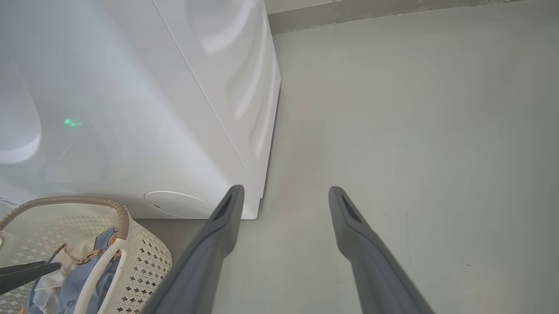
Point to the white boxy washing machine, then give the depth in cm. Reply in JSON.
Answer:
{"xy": [130, 109], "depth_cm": 17.1}

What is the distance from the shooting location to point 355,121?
1.551ft

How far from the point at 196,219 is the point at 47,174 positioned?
0.734 ft

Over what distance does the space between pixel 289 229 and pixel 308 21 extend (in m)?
0.75

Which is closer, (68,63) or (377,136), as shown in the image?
(68,63)

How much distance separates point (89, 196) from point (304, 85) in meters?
0.52

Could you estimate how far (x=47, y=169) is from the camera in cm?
27.3

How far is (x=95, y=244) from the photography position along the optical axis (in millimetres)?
335

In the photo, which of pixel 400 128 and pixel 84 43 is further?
pixel 400 128

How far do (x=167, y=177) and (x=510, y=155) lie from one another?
0.53 m

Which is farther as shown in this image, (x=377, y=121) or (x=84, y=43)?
(x=377, y=121)

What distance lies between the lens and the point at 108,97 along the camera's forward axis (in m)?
0.16

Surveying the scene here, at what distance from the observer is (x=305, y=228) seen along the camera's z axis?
1.153 feet

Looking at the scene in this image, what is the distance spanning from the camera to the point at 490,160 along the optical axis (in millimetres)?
352

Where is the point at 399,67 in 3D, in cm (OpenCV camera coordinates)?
(31.0, -23.1, 55.4)

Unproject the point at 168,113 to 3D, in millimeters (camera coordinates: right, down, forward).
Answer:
(-89, -35, 173)

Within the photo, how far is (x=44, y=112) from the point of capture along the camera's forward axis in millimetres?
183

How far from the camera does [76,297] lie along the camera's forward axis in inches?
9.36
